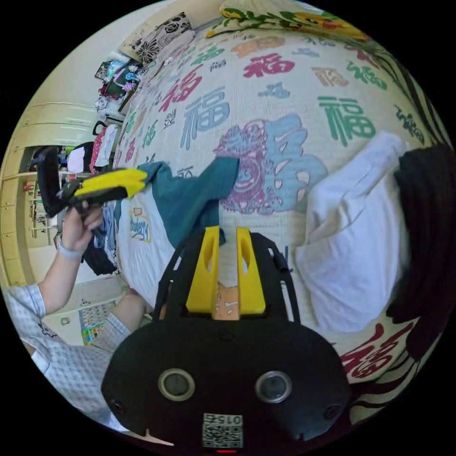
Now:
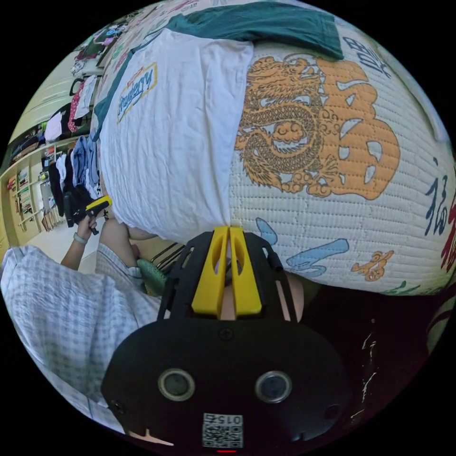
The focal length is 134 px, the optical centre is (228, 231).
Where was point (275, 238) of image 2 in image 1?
hidden
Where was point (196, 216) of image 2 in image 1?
hidden
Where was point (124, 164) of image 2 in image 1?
[137, 268]
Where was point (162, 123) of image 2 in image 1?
[159, 273]
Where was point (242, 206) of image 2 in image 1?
hidden
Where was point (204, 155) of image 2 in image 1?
hidden
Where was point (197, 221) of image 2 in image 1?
hidden
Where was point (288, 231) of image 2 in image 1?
hidden
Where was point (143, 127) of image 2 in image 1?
[148, 262]
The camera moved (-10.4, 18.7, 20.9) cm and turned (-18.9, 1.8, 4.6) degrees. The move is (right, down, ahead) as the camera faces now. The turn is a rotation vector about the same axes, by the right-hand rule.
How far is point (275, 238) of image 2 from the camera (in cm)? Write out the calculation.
In image 1: hidden, so can't triangulate
Estimated depth ≈ 14.3 cm
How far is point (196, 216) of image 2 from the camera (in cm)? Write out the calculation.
In image 1: hidden, so can't triangulate
Estimated depth ≈ 19.2 cm
